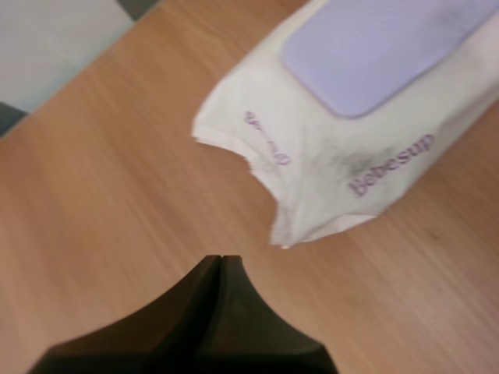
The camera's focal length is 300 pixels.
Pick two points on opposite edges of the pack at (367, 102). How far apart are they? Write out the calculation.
Physical size ≈ 12.1 cm
Endpoints: (288, 18), (428, 167)
Size in pixels = √((428 - 288)² + (167 - 18)²) = 204 px
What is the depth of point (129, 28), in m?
0.30
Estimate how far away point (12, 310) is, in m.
0.27
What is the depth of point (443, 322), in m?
0.19
